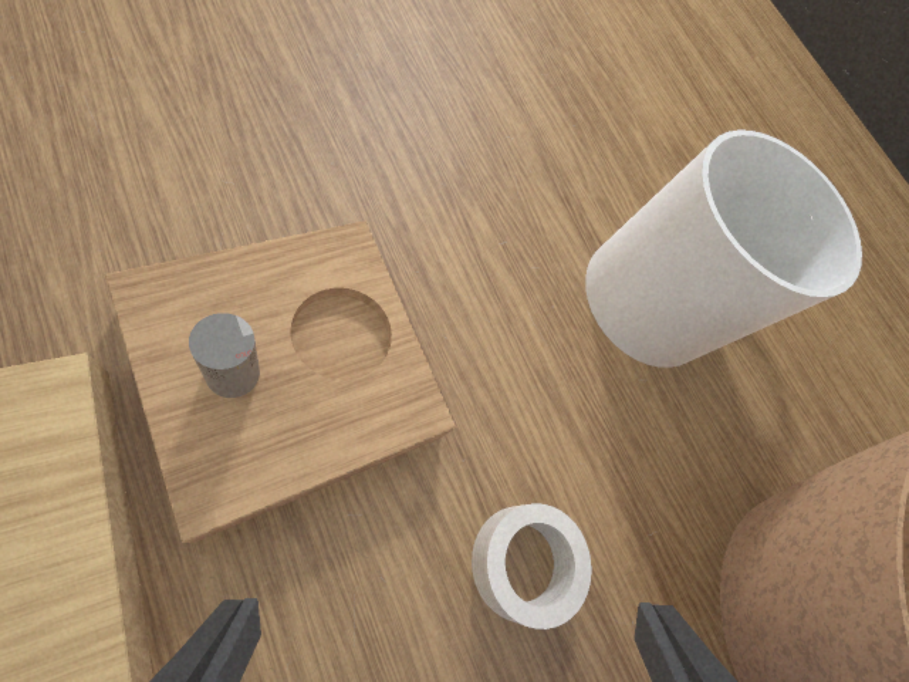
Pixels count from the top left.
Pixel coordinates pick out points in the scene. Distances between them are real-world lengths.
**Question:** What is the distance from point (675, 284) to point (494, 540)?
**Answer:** 0.141 meters.

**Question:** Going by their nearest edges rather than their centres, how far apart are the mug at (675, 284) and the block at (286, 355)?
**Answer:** 0.114 meters.

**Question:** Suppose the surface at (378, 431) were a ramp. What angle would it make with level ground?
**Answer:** 0°.

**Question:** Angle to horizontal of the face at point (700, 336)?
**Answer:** 90°.

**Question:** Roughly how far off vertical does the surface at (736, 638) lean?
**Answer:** 17°.

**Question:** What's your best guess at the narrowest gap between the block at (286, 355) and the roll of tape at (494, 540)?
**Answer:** 0.042 meters.

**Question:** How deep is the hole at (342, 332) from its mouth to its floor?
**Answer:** 0.008 meters.

